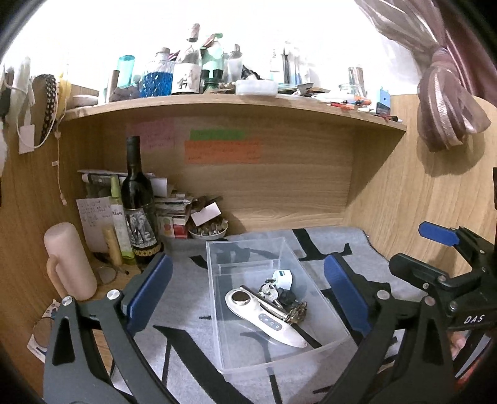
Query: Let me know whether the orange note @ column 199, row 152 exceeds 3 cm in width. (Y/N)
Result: Y.
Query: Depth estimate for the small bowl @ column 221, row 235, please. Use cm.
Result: 47.9 cm.
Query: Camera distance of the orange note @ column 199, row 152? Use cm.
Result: 48.8 cm.
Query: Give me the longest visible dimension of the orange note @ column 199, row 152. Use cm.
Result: 20.8 cm.
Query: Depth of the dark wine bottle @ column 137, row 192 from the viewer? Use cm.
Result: 31.8 cm.
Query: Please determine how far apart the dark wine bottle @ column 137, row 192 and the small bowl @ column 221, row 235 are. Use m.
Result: 0.238 m.
